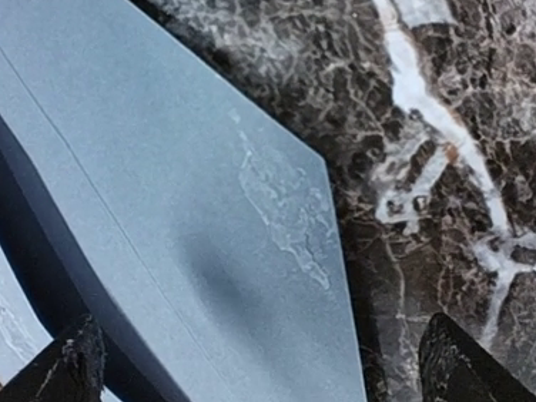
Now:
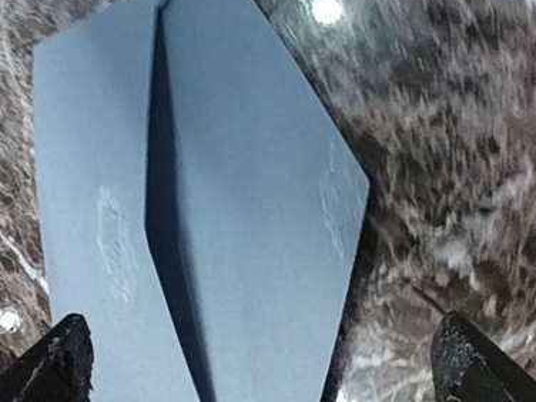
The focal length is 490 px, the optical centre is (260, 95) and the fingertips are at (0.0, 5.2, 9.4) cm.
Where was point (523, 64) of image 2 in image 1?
[292, 54]
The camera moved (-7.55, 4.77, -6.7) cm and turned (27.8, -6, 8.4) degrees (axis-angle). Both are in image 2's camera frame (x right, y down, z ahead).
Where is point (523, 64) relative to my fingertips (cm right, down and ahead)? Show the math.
Match in image 1: (292, 54)
Lens distortion: noticeable, but triangulation still works here
Corrected for the turn = (292, 54) rotated by (-27.8, 6, -8.4) degrees = (362, 294)
Parallax in y = 294 - 64 = 230 px
Pixels from centre = 294 - 95 = 199 px
Depth = (focal length * move down - pixels from centre * move ahead) / parallax = (490 * 4.77 - 199 * (-6.7)) / 230 = (2337.3 - (-1333.3)) / 230 = 3670.6 / 230 = 16.0 cm
Right of the camera ≈ 9.6 cm
Down from the camera ≈ -1.1 cm
From the fingertips = (right, down, depth) - fingertips = (9.6, -1.1, 16.0) - (0.0, 5.2, 9.4) = (9.6, -6.3, 6.6) cm
Is that point where the fingertips would close? no
